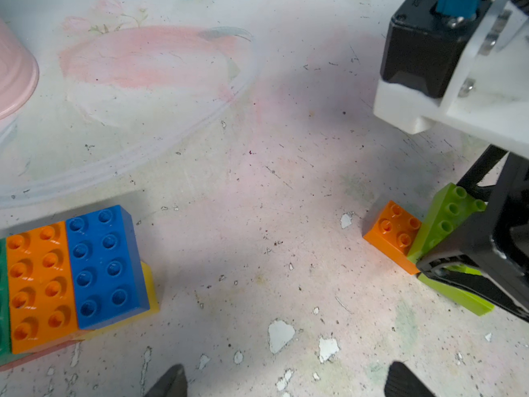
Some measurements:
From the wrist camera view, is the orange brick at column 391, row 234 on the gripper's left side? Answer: no
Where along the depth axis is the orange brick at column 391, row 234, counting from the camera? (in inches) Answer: 8.1 inches
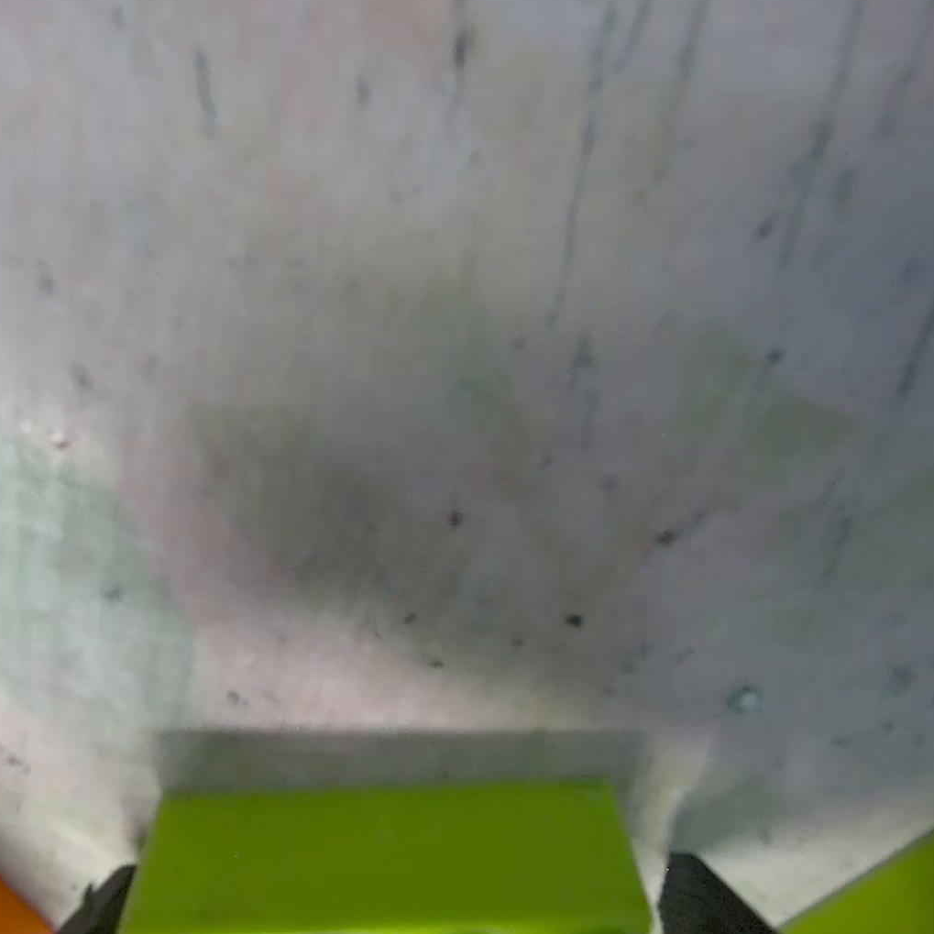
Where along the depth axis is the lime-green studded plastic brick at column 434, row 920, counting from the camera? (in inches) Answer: 2.9 inches
